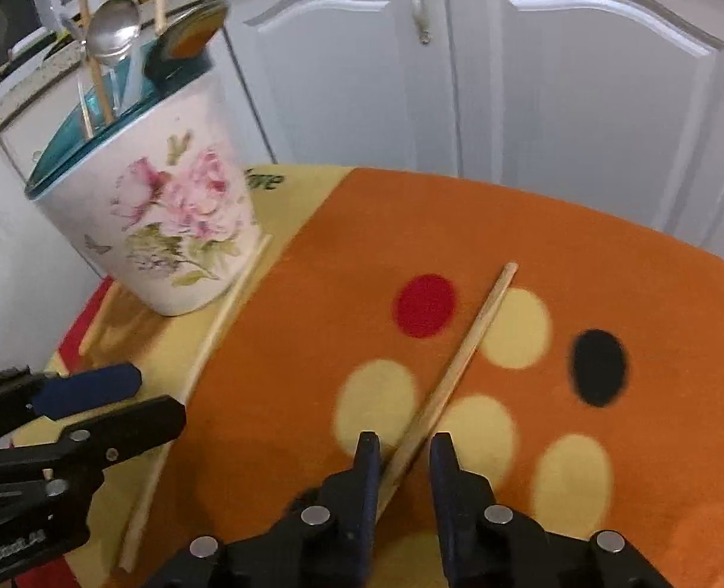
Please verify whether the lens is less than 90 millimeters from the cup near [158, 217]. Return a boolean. false
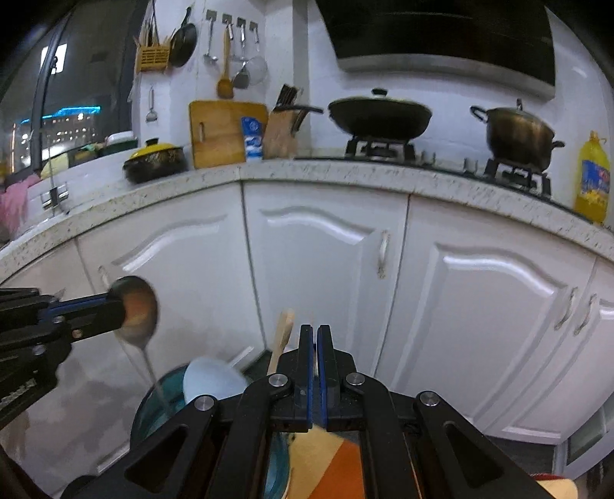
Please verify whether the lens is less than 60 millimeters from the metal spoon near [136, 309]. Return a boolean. false
